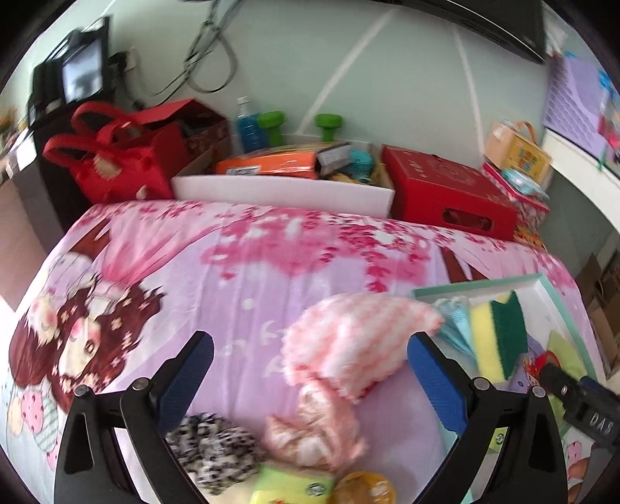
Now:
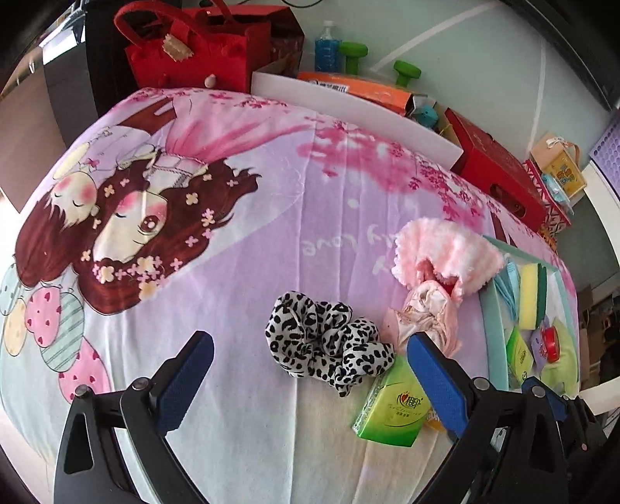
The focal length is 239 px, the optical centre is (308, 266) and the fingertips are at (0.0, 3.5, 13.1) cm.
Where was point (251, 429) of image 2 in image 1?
out of view
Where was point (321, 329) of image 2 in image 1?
[198, 438]
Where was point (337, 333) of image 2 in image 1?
[206, 442]
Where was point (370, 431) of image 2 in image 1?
out of view
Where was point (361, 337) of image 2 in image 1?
[223, 448]
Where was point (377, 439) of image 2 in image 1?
out of view
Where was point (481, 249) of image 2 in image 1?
[386, 322]
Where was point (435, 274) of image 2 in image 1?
[317, 373]
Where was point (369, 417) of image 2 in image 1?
out of view
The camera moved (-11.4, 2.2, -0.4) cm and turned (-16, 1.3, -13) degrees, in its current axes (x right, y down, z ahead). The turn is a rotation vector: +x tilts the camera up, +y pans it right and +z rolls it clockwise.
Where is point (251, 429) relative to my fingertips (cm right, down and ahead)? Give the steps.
In image 1: out of view, so can't triangulate
Depth ≈ 12.8 cm
Right of the camera ≈ -3.8 cm
Down from the camera ≈ 10.7 cm
Offset = (right, down, depth) - fingertips = (-3.8, 10.7, 12.8) - (0.0, 3.5, 13.1) = (-3.8, 7.2, -0.3) cm
Between the fingers? no
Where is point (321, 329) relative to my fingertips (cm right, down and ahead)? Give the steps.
In image 1: (198, 438)
Lens distortion: too large to triangulate
Depth ≈ 15.6 cm
Right of the camera = (x - centre x) · depth / focal length = (321 - 308) · 15.6 / 239 = 0.8 cm
Down from the camera = (y - centre y) · depth / focal length = (329 - 266) · 15.6 / 239 = 4.1 cm
Offset = (right, down, depth) - fingertips = (0.8, 4.1, 15.6) - (0.0, 3.5, 13.1) = (0.8, 0.6, 2.5) cm
Between the fingers? no
